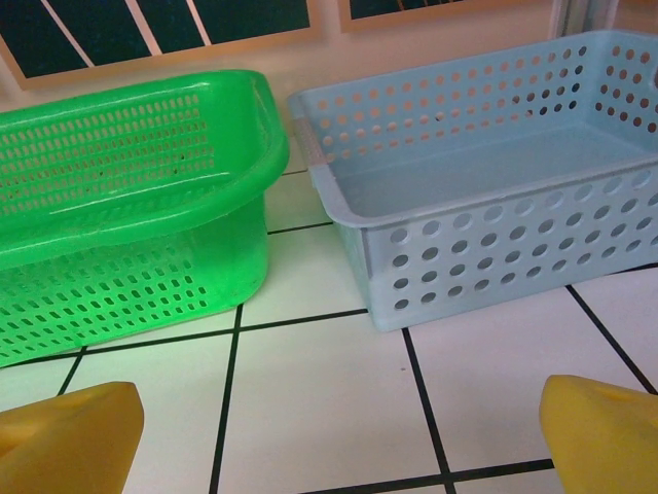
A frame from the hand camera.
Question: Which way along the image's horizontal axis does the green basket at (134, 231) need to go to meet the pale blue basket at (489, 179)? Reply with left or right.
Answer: Right

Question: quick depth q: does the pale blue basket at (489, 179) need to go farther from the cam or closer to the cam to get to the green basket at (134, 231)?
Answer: Closer

